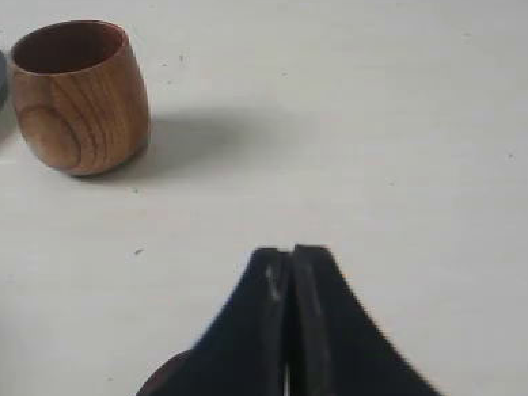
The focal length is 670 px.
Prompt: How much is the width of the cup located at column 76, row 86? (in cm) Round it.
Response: 7

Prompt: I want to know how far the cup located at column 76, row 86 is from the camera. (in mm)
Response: 358

